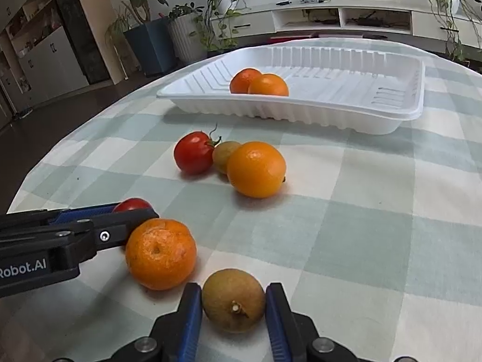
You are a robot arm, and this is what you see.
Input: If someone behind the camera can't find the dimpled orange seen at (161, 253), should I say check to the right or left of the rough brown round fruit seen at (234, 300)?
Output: left
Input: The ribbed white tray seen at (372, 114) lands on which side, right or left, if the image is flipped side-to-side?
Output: left
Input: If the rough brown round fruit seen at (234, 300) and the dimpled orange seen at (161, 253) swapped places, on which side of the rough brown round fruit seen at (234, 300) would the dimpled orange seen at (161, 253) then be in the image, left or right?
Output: right
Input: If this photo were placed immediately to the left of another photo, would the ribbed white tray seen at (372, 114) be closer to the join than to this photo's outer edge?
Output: yes
